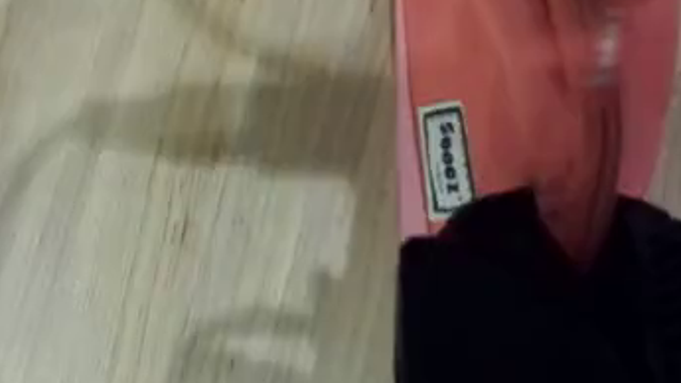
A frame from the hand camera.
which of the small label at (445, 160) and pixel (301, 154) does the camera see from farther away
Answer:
Pixel (301, 154)
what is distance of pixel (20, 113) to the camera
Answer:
264 mm
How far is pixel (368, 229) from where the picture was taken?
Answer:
262 mm
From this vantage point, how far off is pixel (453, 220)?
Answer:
173 mm
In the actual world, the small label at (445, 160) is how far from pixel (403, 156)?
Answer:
20 mm
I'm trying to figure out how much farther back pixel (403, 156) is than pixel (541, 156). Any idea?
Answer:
62 mm
